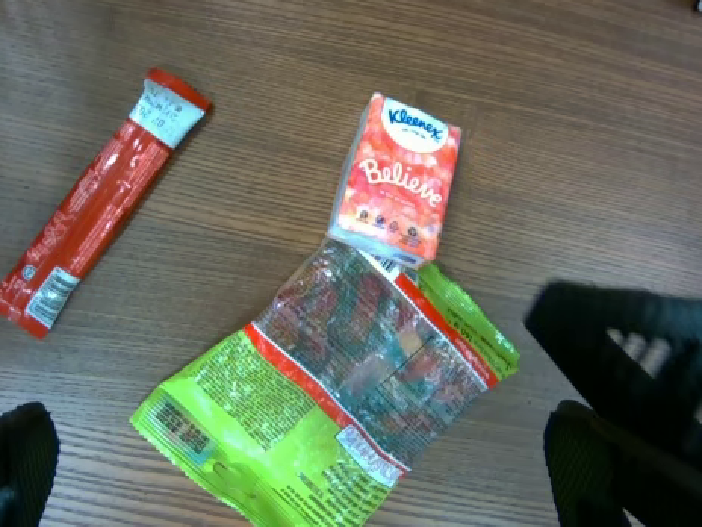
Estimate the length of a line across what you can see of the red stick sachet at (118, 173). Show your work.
Real size ≈ 15.2 cm
Edges: (13, 321), (184, 82)
Size in the image = √((184 - 13)² + (321 - 82)²) = 294 px
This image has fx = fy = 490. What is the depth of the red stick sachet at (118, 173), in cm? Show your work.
Depth = focal length × real size / size in the image = 490 × 15.2 / 294 = 25.3 cm
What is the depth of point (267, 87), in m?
0.261
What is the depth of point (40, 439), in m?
0.090
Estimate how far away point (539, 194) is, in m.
0.286
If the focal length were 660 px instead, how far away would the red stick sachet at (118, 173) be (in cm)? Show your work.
Depth = focal length × real size / size in the image = 660 × 15.2 / 294 = 34.1 cm
